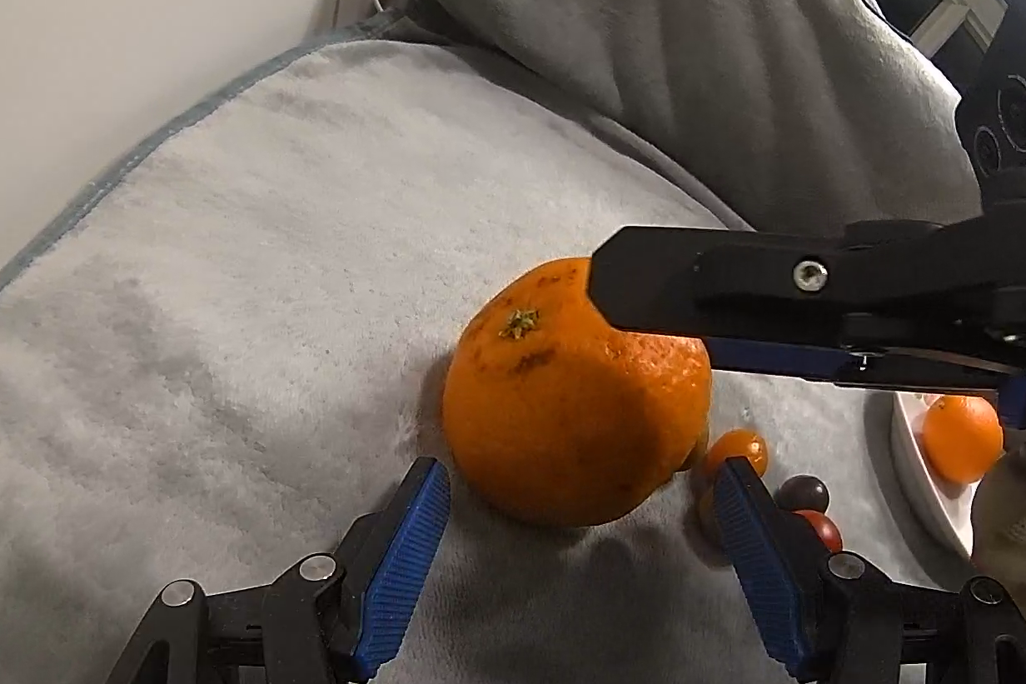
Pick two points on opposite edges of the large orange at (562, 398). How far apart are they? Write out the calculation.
True size: about 6.2 cm
Opposite edges: (466, 328), (670, 477)
Size in pixels = sqrt((670 - 466)^2 + (477 - 328)^2) = 253 px
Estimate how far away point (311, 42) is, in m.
0.215
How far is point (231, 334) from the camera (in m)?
0.118
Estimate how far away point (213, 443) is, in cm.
9.9
